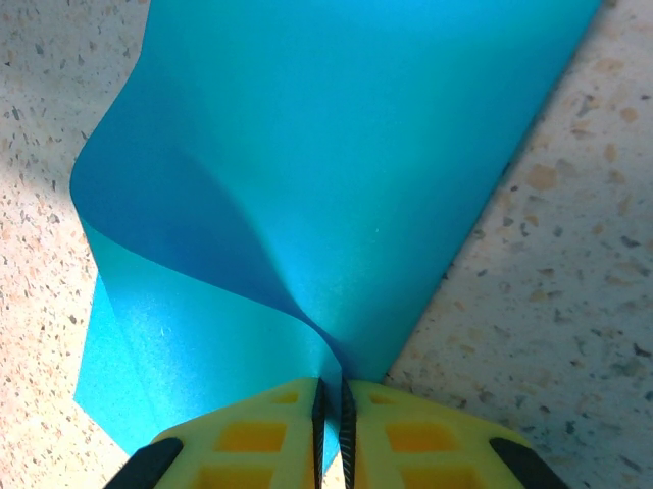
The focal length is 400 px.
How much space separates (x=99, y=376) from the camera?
0.465 ft

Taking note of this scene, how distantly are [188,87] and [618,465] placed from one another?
0.386ft

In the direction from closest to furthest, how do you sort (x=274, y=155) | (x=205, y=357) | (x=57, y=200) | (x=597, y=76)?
(x=597, y=76)
(x=274, y=155)
(x=205, y=357)
(x=57, y=200)

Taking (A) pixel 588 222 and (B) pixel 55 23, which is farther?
(B) pixel 55 23

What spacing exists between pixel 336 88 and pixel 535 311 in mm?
56

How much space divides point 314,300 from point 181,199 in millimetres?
46

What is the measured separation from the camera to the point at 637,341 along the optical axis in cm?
6.4

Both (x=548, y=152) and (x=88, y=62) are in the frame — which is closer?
(x=548, y=152)

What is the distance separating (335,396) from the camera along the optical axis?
9.5 centimetres

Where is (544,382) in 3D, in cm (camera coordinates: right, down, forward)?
(3.9, 2.4, 7.2)

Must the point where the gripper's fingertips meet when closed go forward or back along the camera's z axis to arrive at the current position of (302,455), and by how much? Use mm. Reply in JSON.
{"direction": "back", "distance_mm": 35}

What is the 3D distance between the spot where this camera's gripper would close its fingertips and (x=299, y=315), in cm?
2.1

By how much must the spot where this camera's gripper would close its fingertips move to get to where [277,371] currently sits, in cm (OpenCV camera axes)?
(-1.4, -0.4, 0.7)

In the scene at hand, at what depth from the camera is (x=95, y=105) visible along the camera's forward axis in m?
0.117

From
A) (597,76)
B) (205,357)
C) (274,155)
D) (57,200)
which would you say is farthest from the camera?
(57,200)

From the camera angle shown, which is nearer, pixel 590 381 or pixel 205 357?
pixel 590 381

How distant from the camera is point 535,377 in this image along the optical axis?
0.073m

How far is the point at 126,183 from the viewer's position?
113 mm

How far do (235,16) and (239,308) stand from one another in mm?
68

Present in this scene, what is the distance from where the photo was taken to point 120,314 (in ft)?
0.416

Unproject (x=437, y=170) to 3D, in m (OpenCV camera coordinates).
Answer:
(0.020, -0.014, 0.073)

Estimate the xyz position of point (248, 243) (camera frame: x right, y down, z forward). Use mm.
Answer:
(-19, -1, 97)

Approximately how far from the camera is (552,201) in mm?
66

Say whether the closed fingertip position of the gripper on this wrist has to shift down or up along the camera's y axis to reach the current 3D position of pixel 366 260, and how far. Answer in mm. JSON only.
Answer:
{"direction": "up", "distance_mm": 32}

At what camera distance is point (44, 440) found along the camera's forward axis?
6.81 inches

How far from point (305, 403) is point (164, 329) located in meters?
0.062

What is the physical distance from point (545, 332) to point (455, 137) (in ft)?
0.126
